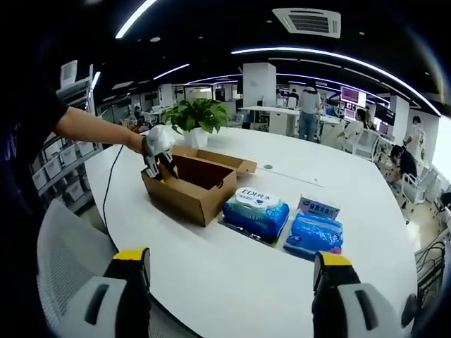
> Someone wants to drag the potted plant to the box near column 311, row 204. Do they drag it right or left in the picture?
Right
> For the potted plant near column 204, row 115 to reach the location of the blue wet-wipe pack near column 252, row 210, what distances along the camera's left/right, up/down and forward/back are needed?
Right by 19.2 centimetres, down by 42.0 centimetres, back by 40.9 centimetres
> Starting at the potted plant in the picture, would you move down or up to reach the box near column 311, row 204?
Down
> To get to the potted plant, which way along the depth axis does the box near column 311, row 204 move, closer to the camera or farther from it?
Farther
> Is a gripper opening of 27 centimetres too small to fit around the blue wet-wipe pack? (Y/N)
N
